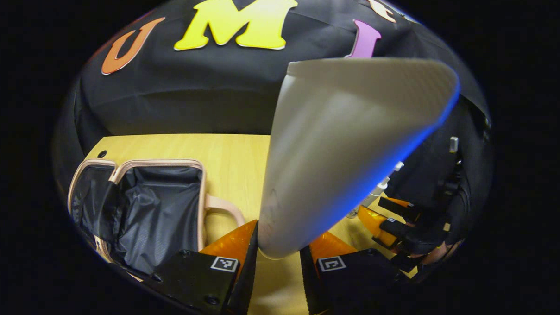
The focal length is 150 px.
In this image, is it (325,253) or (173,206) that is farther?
(173,206)

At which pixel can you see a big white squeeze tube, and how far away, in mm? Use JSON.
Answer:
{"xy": [347, 142], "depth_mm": 37}

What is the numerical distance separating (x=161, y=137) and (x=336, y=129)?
1.851ft

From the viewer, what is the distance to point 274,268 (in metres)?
0.178

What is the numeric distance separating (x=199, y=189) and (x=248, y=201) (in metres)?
0.111

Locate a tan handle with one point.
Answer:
(227, 208)

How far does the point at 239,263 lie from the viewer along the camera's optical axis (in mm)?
60

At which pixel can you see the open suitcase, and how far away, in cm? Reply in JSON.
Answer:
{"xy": [162, 163], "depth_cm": 24.0}

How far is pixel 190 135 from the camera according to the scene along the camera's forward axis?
0.432m

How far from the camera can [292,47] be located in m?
0.317

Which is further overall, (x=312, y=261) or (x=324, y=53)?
(x=324, y=53)

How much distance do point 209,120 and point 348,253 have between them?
0.489 m

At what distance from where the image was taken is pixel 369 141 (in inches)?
1.32

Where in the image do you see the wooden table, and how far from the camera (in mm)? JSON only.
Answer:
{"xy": [236, 160], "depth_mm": 389}

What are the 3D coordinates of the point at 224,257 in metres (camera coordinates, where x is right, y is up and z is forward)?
(-0.034, -0.069, 0.066)

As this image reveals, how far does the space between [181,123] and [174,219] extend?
34.6cm

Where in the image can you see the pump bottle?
(380, 186)

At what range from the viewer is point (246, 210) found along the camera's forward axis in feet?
0.892

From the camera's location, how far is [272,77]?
37.5cm

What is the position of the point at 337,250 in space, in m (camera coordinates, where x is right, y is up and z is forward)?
(0.039, -0.072, 0.075)

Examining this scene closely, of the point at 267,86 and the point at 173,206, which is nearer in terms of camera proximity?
the point at 173,206

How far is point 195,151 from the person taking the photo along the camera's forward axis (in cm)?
38.5
